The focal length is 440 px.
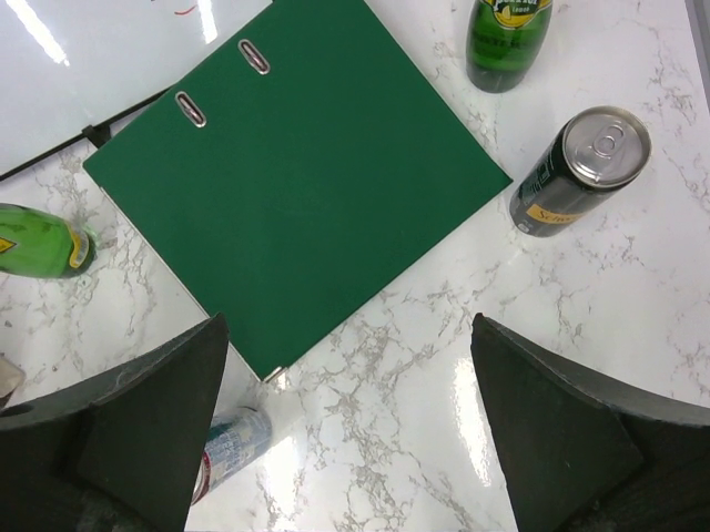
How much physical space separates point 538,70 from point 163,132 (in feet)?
1.251

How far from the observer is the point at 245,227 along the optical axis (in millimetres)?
422

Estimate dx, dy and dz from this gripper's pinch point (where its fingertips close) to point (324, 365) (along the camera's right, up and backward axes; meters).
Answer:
(-0.026, -0.075, -0.276)

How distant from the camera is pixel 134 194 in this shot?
16.63 inches

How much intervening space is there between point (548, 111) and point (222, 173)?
0.329 meters

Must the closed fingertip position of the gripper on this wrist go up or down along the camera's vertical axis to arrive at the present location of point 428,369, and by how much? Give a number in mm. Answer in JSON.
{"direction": "down", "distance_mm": 76}

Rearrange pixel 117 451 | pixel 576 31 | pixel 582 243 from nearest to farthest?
pixel 117 451
pixel 582 243
pixel 576 31

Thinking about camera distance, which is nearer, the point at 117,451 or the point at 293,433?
the point at 117,451

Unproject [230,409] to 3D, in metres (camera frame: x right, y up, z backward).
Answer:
(-0.115, -0.133, -0.404)

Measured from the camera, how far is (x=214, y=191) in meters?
0.421

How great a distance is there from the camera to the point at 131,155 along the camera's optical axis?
42.1 centimetres

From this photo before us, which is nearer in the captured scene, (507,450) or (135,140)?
(507,450)

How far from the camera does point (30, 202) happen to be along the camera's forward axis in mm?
512

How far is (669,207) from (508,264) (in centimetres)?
15.5

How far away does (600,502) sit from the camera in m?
0.072

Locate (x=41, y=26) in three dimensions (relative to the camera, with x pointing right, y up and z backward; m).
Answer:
(-0.307, 0.238, -0.424)

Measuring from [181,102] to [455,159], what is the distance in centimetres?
27.2

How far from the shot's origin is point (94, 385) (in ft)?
0.291

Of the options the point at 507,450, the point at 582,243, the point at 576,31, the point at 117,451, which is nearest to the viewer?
the point at 117,451

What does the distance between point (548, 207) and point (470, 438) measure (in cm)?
21.5

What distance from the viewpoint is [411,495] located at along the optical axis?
0.393 m

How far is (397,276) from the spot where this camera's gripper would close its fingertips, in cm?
28.0

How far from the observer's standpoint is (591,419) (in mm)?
74

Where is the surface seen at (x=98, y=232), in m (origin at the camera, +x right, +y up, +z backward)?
(-0.291, 0.040, -0.491)

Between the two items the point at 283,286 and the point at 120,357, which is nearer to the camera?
the point at 283,286

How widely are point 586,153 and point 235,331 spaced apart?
33.4 cm

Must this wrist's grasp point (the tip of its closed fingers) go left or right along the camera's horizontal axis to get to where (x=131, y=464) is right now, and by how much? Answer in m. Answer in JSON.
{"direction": "left", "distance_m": 0.042}
